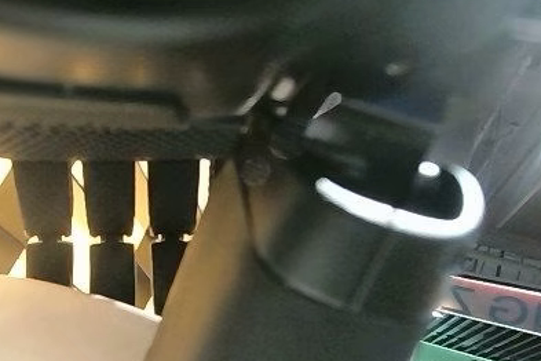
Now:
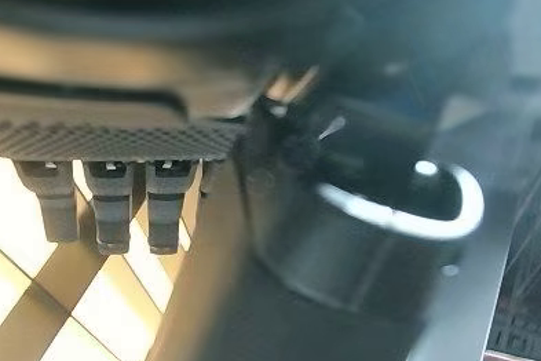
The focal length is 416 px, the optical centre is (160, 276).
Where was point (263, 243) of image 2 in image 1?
on the gripper
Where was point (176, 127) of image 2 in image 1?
on the gripper
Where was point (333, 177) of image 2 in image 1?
on the gripper
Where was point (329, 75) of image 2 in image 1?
on the gripper
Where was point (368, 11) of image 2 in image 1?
on the gripper
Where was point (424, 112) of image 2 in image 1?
on the gripper
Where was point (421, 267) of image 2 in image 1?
on the gripper
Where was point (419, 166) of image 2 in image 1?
on the gripper
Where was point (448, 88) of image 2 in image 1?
on the gripper
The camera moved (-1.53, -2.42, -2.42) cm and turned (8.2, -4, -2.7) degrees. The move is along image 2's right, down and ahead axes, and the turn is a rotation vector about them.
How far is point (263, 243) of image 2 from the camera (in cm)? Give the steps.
Match in image 1: it moves with the camera, so can't triangulate
Depth ≈ 5.8 cm
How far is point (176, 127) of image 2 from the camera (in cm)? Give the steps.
Match in image 1: it moves with the camera, so can't triangulate
Depth ≈ 6.4 cm
